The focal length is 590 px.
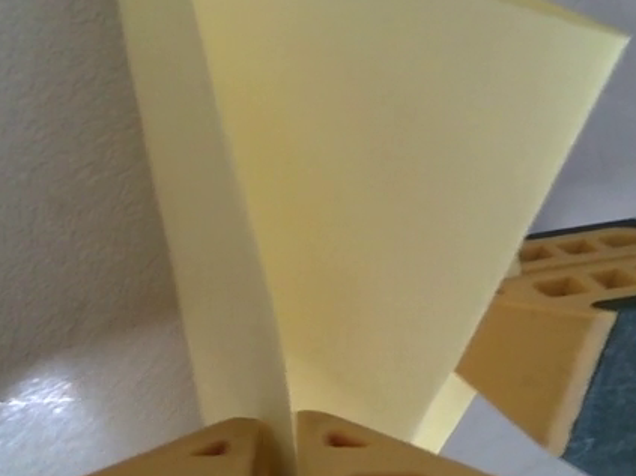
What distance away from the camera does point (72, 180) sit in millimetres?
94

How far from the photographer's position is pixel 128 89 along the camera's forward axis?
0.320 feet

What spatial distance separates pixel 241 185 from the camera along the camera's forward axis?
0.10 metres

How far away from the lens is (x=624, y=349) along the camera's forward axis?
0.414 feet

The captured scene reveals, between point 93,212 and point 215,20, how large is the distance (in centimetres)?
3.8

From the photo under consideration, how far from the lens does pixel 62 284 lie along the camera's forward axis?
97 mm

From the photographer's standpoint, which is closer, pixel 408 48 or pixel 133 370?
pixel 408 48

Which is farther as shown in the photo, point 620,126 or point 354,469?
point 620,126

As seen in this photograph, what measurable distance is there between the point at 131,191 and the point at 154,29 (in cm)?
2.8

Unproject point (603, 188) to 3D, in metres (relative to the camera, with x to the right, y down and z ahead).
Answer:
(0.127, -0.022, 0.273)

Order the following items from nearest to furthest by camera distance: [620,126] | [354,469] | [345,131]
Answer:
[354,469]
[345,131]
[620,126]

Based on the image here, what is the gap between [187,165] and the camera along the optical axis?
0.10 meters

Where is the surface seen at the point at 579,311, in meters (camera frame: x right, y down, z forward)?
(0.054, 0.015, 0.127)

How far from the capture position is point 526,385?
13.4 centimetres

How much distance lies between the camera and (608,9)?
9.12 inches

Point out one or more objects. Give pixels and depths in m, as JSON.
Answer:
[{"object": "plane", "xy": [396, 170], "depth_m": 0.099}]

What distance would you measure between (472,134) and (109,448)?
89 mm

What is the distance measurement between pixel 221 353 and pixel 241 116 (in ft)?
0.15
